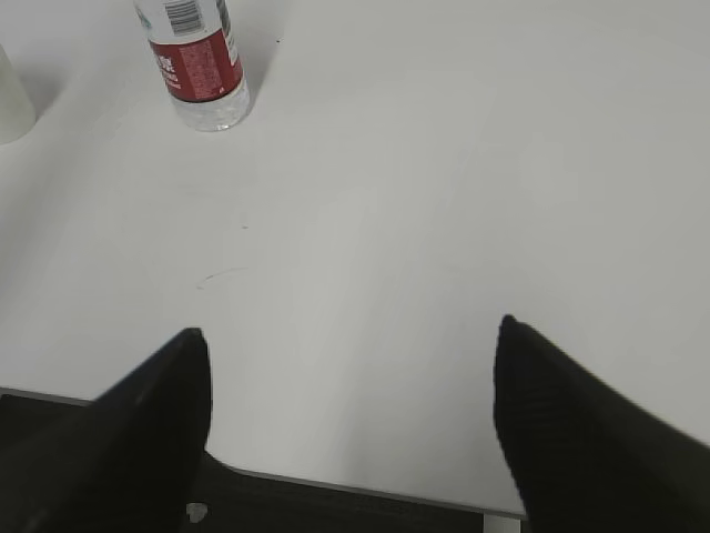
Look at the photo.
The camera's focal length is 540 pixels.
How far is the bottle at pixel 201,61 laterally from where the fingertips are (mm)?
Around 103 millimeters left.
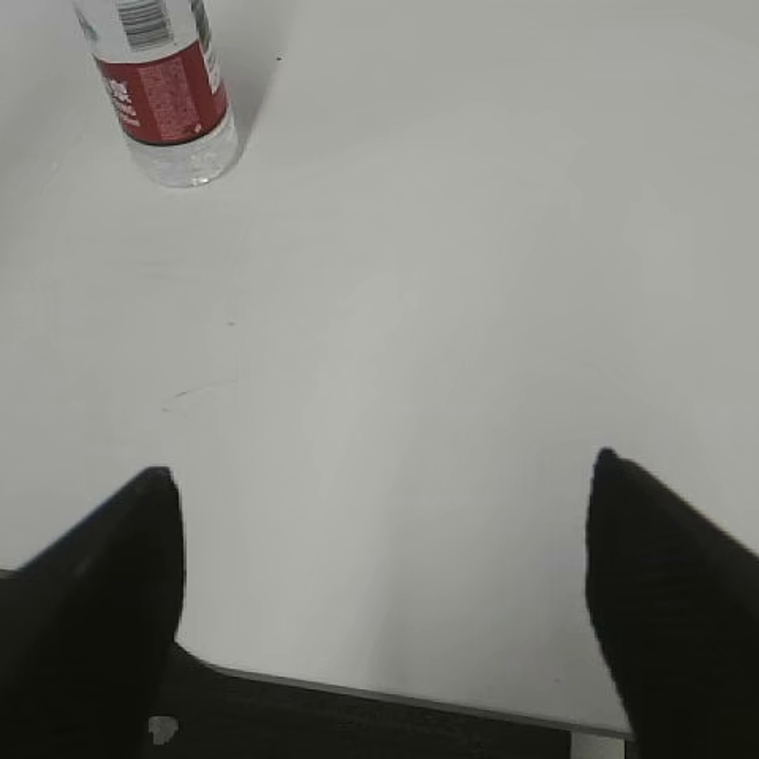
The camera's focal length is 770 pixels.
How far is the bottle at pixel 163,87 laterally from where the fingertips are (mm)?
Around 106 millimeters left.
